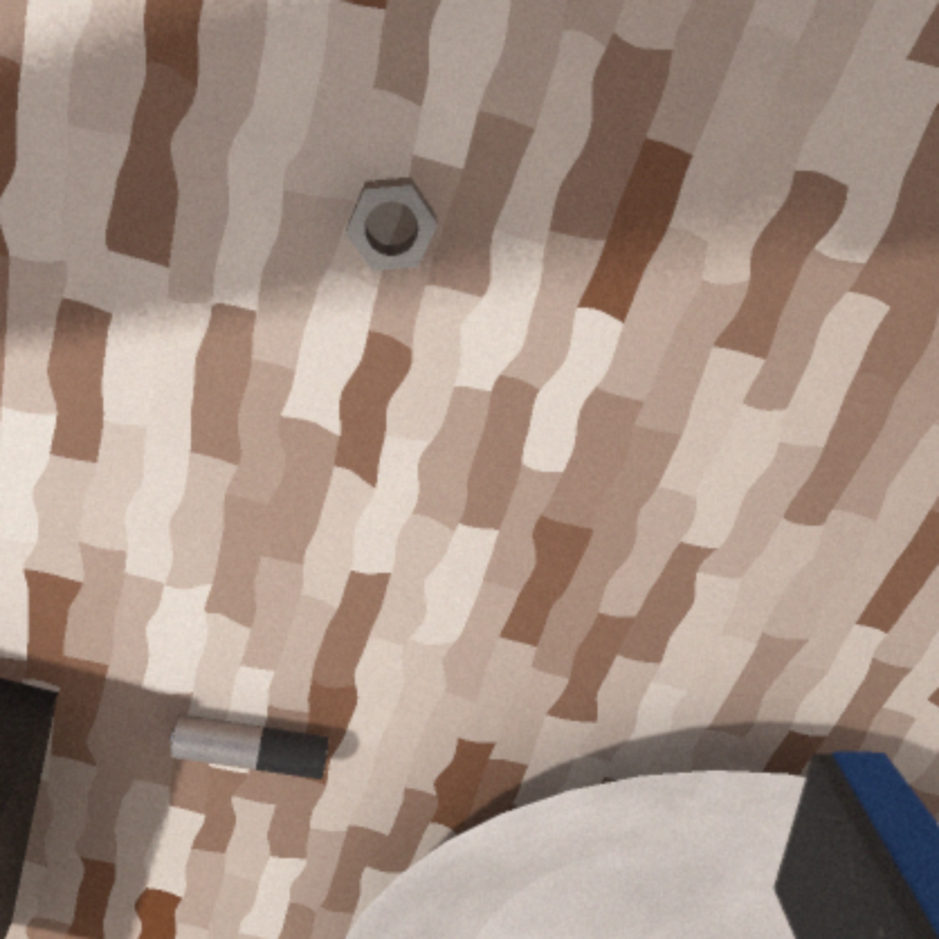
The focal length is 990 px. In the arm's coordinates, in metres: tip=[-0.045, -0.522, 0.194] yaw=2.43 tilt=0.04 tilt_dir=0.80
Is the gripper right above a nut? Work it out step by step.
Nut: at (391, 252)
Spot straight below the gripper: (390, 313)
Gap right in the picture ≈ 0.001 m
Gap up in the picture ≈ 0.018 m
Picture right, in the arm's axes = (cos(yaw), sin(yaw)) = (cos(2.43), sin(2.43)) = (-0.757, 0.653)
Picture up, in the arm's axes = (-sin(yaw), cos(yaw)) = (-0.653, -0.757)
Move = gap right × picture right + gap up × picture up = 0.001 × (-0.757, 0.653) + 0.018 × (-0.653, -0.757) = (-0.013, -0.013) m
Target = tip + move = (-0.045, -0.522) + (-0.013, -0.013) = (-0.058, -0.535) m
Length of the move = √((-0.013)² + (-0.013)²) = 0.018 m
Lined up (within 0.02 m)? 0.018 < 0.02, so yes
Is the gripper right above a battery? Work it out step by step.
Battery: at (248, 746)
Spot straight below the gripper: (390, 313)
Gap right in the picture ≈ -0.042 m
Gap up in the picture ≈ -0.140 m
Picture right, in the arm's axes = (cos(yaw), sin(yaw)) = (cos(2.43), sin(2.43)) = (-0.757, 0.653)
Picture up, in the arm's axes = (-sin(yaw), cos(yaw)) = (-0.653, -0.757)
Move = gap right × picture right + gap up × picture up = -0.042 × (-0.757, 0.653) + (-0.140) × (-0.653, -0.757) = (0.123, 0.079) m
Target = tip + move = (-0.045, -0.522) + (0.123, 0.079) = (0.078, -0.443) m
Length of the move = √(0.123² + 0.079²) = 0.146 m
Lined up (within 0.02 m)? 0.146 ≥ 0.02, so no
